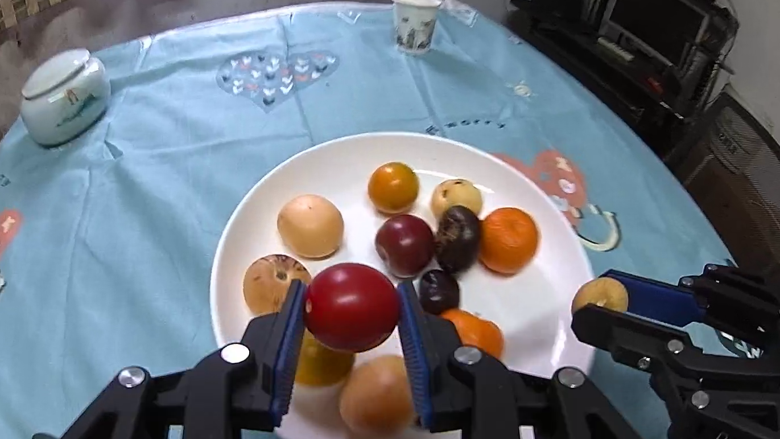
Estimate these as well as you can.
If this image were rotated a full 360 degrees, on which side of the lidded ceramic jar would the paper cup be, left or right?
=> right
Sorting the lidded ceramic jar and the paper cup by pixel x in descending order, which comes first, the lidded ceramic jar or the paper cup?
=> the paper cup
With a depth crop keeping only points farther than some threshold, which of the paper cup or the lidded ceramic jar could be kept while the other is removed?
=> the paper cup
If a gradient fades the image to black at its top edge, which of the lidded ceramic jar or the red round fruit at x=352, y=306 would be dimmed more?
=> the lidded ceramic jar
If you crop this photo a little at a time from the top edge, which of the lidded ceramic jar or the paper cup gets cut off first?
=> the paper cup
